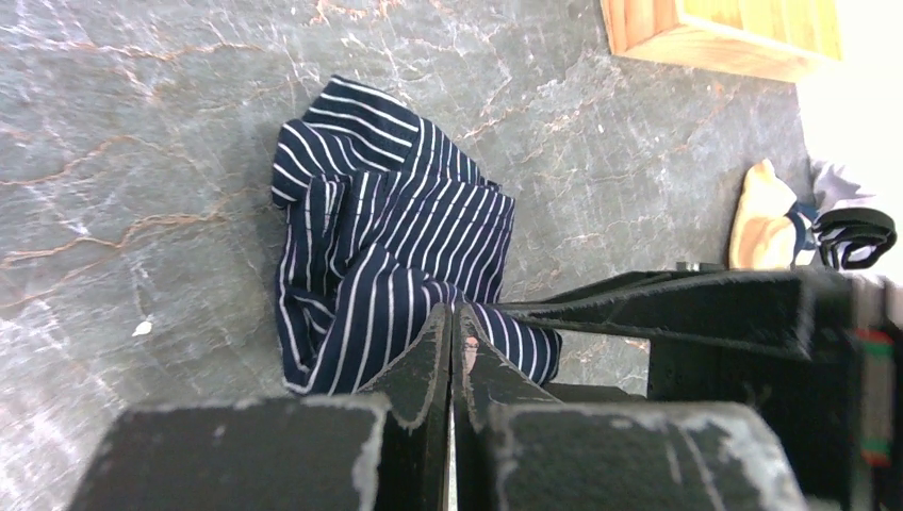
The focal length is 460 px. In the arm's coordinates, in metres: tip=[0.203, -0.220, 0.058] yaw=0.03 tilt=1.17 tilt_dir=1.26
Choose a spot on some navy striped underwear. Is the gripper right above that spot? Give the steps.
Navy striped underwear: pixel (399, 218)
Spot straight below the gripper: (380, 319)
Error right in the image ≈ -0.009 m (measured in the arm's xy plane; from this camera angle, the point appears right of the landing spot)
Error up in the image ≈ 0.035 m
Image right, in the arm's axes = (cos(yaw), sin(yaw)) = (cos(0.03), sin(0.03)) = (1.000, 0.030)
Image up, in the arm's axes = (-sin(yaw), cos(yaw)) = (-0.030, 1.000)
Move = error right × image right + error up × image up = -0.009 × (1.000, 0.030) + 0.035 × (-0.030, 1.000) = (-0.010, 0.035) m
New position = tip + move = (0.203, -0.220) + (-0.010, 0.035) = (0.193, -0.185) m
Length of the move = √((-0.010)² + 0.035²) = 0.036 m
Lined up (within 0.02 m)? 0.036 ≥ 0.02, so no
